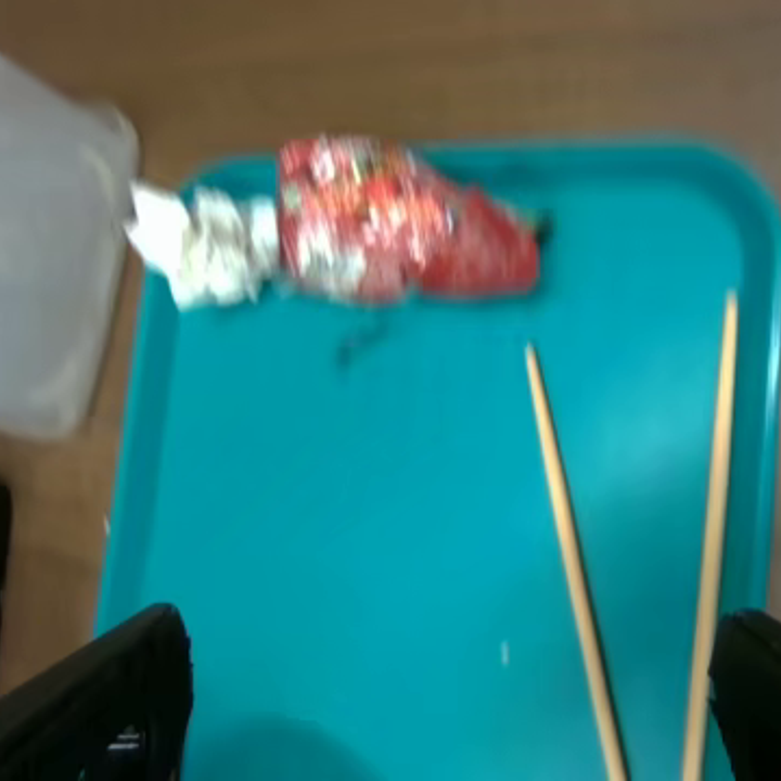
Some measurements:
gripper advance to level with the red wrapper at (393, 231): 9.1 inches
the red wrapper at (393, 231) lateral position vs fingertips: left by 1.0 inches
